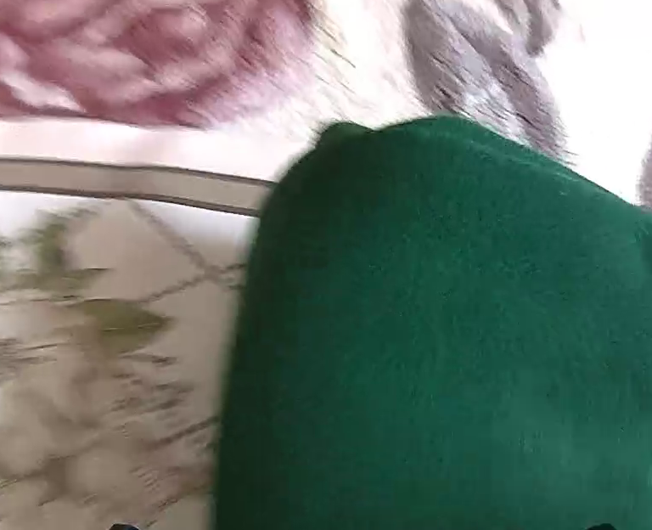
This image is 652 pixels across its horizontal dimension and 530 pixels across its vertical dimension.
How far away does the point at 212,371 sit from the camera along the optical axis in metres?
0.208

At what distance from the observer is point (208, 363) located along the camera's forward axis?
0.210 meters

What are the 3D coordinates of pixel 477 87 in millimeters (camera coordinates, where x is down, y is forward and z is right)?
(-122, 322, 97)

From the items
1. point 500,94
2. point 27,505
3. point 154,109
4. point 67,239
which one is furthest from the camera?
point 500,94

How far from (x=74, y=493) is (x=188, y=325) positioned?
0.281 ft

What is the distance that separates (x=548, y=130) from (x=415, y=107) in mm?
95

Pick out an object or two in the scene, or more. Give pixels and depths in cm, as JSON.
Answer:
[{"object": "floral bedspread", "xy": [102, 20], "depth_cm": 29.7}, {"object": "green garment", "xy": [491, 445], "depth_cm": 12.1}]

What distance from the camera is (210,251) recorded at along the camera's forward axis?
234 millimetres

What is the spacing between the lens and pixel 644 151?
1.104 ft

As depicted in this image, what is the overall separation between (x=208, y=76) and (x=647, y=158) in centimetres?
31.1

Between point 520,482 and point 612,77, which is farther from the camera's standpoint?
point 612,77

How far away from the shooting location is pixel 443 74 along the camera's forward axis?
0.321 metres

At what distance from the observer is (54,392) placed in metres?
0.192

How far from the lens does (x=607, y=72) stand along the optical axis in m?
0.373

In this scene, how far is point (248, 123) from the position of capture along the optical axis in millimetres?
273

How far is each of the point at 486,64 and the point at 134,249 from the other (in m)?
0.263

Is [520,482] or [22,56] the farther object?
[22,56]

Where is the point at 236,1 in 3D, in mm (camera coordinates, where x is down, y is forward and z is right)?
(-185, 323, -63)
